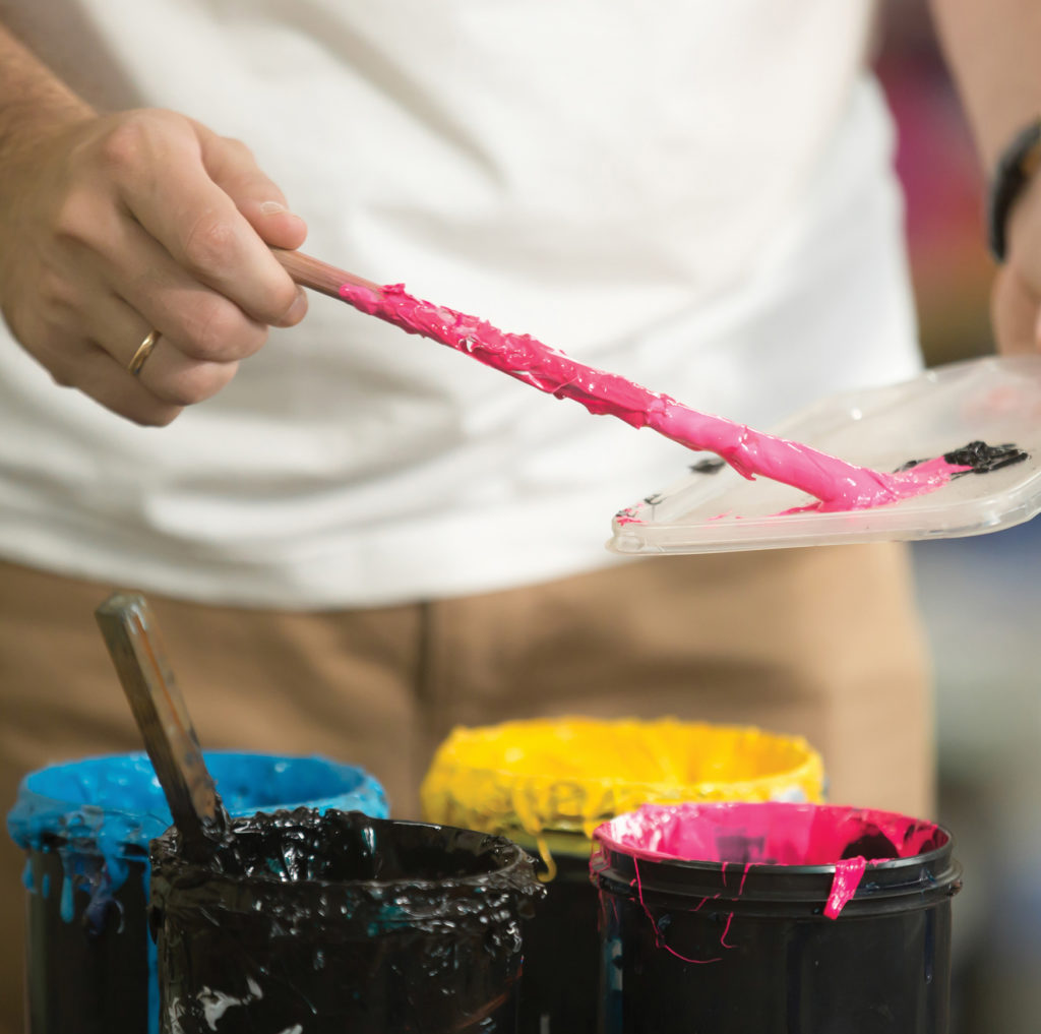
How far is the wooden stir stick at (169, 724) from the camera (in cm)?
216.2
